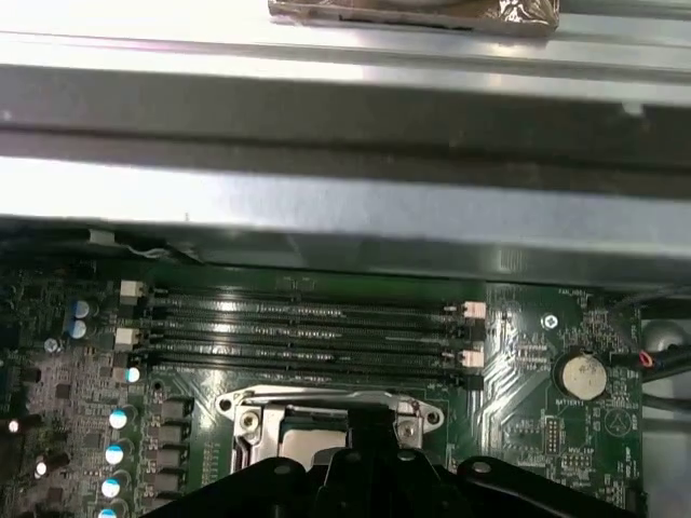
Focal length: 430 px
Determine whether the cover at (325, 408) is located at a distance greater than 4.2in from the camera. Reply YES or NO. YES
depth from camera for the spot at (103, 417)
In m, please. Around 0.192m
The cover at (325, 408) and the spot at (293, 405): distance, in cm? Around 1.4cm
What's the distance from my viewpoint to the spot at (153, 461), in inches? Around 7.5in
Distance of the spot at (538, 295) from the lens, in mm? Around 199mm
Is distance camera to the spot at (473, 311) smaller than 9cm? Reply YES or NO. NO
